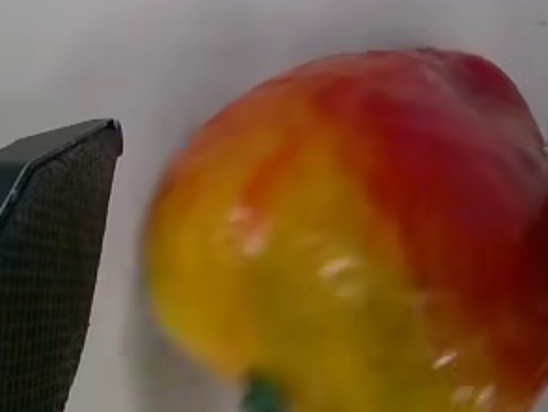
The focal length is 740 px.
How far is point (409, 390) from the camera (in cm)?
7.8
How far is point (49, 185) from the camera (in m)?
0.077
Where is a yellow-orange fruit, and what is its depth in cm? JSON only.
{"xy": [368, 263], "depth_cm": 7.8}
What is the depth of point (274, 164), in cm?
8.5
